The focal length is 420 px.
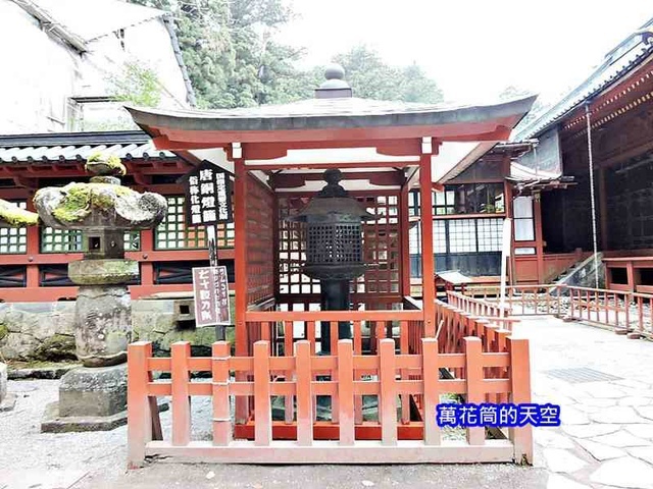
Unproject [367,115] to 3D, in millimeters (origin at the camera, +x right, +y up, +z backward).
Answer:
(333, 1041, -3359)

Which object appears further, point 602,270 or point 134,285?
point 602,270

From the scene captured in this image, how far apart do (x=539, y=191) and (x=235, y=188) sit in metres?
12.4

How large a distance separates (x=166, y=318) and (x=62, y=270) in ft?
6.79

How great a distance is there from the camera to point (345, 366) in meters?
3.09

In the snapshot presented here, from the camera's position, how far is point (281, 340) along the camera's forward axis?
5621mm

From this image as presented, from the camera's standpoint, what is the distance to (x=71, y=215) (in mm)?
4441

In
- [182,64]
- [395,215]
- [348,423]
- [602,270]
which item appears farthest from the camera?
[182,64]

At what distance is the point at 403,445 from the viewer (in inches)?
122

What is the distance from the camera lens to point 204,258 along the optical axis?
6766 mm

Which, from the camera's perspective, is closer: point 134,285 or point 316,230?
point 316,230

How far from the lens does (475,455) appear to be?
305 cm

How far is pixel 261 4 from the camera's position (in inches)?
1102

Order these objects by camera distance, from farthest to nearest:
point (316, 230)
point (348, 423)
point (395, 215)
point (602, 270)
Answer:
point (602, 270), point (395, 215), point (316, 230), point (348, 423)

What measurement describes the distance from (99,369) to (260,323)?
6.64 feet

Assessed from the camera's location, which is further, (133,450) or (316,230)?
(316,230)

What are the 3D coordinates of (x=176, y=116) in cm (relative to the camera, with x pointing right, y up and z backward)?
(-122, 104, -338)

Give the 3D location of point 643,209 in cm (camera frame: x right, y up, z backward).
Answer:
(957, 106, -1259)

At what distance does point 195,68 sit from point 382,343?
23539 millimetres

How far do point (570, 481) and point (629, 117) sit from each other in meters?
12.5

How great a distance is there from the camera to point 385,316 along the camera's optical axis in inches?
149

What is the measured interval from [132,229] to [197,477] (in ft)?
9.61

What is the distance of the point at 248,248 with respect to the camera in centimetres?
409
